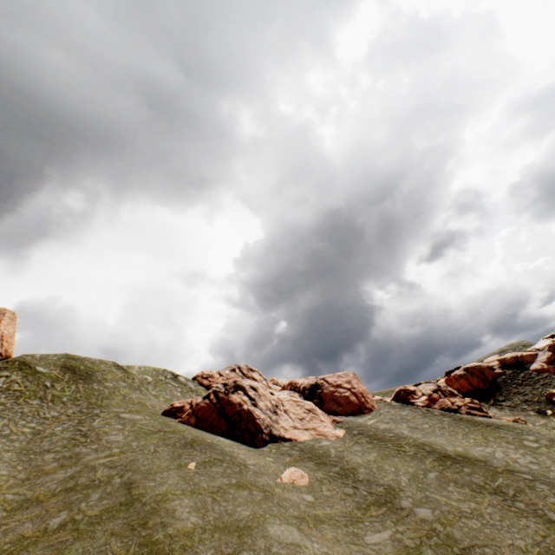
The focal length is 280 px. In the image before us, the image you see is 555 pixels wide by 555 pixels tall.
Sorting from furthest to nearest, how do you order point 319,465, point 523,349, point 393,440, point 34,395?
1. point 523,349
2. point 34,395
3. point 393,440
4. point 319,465

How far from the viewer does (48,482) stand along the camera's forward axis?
16.2m

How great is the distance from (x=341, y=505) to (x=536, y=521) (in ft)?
33.0

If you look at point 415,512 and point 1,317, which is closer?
point 415,512

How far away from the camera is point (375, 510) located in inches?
637

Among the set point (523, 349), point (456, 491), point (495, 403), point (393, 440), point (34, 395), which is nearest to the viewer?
point (456, 491)

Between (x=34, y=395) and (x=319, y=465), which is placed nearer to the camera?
(x=319, y=465)

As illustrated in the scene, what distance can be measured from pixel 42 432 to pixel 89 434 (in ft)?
13.4

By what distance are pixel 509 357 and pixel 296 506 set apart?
50.3 meters

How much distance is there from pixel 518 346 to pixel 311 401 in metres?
42.4

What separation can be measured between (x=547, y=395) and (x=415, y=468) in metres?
32.1

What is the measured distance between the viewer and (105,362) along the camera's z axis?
4062 centimetres

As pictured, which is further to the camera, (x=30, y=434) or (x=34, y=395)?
(x=34, y=395)

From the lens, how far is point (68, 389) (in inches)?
1216

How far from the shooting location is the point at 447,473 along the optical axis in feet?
63.8

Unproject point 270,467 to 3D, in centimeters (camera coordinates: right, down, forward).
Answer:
(-48, 1399, 2039)

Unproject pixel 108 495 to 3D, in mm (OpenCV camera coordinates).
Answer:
(-9065, 11722, 14914)

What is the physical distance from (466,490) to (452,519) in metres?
3.16

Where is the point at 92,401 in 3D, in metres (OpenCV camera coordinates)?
(-19.94, 13.31, 29.89)

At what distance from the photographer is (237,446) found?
23.8 meters

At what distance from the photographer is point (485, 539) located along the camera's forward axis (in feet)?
45.1

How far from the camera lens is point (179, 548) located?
1156cm

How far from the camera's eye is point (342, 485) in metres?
18.6
